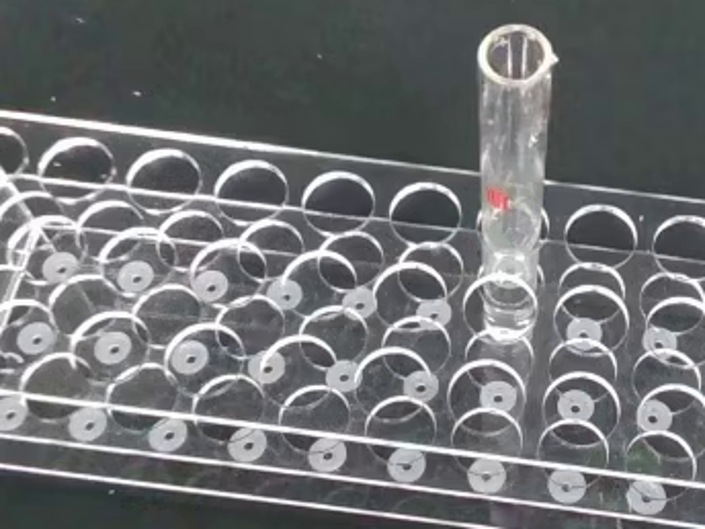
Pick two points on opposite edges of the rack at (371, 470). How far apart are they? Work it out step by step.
Real size ≈ 11.6 cm
Edges: (337, 510), (381, 162)
Size in the image = √((381 − 337)² + (510 − 162)²) = 351 px
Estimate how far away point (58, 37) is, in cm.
44.8
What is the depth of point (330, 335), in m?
0.39
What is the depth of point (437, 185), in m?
0.42
